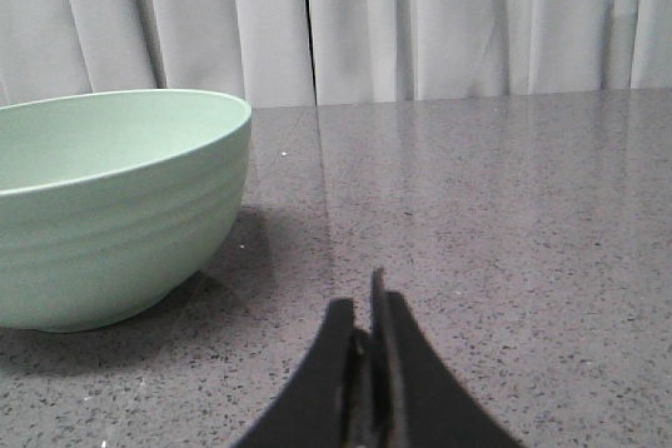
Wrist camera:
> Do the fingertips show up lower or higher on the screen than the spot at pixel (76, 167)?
Lower
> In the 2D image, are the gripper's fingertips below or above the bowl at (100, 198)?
Below
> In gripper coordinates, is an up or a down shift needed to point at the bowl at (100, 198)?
Down
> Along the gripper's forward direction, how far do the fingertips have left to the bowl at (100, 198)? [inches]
5.3 inches
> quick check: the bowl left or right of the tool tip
Left
